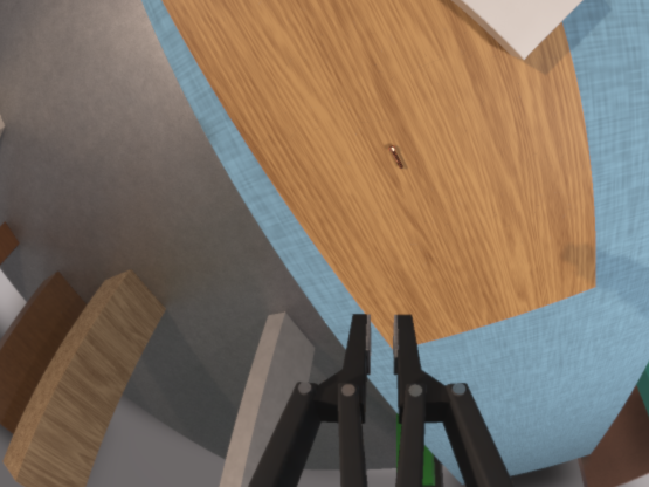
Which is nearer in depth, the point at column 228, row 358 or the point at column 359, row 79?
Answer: the point at column 359, row 79
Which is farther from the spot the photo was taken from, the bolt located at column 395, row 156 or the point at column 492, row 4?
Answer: the bolt located at column 395, row 156
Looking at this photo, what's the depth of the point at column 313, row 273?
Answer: 38.0 cm
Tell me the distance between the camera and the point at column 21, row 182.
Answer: 170.2 cm
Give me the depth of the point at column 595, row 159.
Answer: 23.3 cm
